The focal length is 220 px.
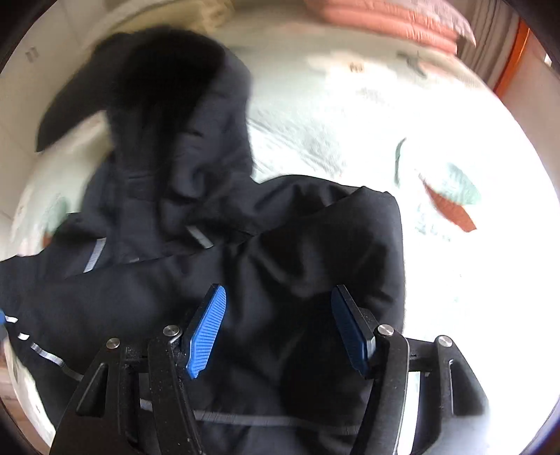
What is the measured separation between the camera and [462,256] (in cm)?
19.1

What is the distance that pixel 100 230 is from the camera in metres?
0.191

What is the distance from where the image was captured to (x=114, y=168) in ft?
0.726

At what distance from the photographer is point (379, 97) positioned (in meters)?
0.297

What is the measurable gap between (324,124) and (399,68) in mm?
353

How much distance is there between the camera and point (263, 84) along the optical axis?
1.053 feet

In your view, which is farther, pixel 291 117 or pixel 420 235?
pixel 291 117

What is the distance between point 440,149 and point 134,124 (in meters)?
0.470

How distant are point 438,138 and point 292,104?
0.250 meters

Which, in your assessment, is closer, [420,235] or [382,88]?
[420,235]

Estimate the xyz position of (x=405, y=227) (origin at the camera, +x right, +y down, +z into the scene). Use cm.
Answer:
(14.0, -0.6, 21.0)

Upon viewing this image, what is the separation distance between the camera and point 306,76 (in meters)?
0.326

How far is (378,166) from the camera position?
0.240 meters

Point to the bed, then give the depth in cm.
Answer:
[350, 116], 27.7 cm

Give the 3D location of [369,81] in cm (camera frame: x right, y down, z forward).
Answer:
(17.8, -29.9, 31.7)

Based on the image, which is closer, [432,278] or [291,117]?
[432,278]

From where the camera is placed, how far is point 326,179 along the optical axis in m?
0.237

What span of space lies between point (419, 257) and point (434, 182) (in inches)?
4.57
